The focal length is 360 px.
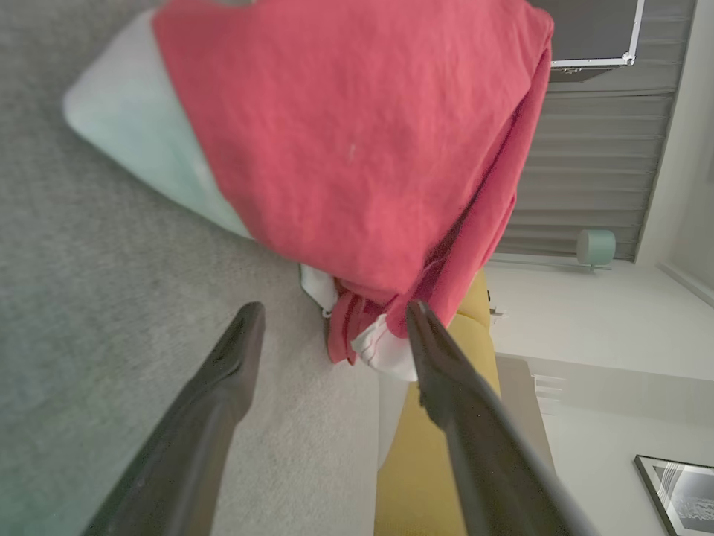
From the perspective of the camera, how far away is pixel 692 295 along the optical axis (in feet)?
8.81

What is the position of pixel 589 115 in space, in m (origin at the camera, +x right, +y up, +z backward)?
(1.898, 1.250, -3.100)

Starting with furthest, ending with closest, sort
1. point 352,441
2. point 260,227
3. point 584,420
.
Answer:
1. point 584,420
2. point 352,441
3. point 260,227

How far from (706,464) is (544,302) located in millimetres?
1193

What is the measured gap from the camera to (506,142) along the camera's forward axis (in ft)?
0.57

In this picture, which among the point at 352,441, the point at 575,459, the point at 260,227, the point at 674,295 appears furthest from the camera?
the point at 674,295

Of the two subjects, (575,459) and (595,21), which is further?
(595,21)

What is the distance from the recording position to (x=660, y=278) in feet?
9.92

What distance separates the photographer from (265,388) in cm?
16.0

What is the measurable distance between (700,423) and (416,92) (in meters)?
2.59

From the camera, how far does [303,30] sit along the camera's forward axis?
0.07 m

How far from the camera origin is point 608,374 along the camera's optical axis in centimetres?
187.0

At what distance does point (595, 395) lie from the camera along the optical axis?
1920 millimetres

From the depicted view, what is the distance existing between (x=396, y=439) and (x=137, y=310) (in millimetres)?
1013

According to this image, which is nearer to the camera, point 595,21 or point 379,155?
point 379,155

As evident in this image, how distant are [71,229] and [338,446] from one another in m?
0.25

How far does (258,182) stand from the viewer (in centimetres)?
8.3

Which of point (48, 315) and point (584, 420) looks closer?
point (48, 315)

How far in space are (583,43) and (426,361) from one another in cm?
263.2

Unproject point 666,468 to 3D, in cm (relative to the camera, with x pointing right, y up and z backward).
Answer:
(135.7, -87.7, -157.4)

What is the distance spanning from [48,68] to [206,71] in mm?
37

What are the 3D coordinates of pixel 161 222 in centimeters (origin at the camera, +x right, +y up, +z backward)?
(-5.5, 1.3, -10.0)

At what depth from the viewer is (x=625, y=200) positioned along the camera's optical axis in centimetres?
325.8
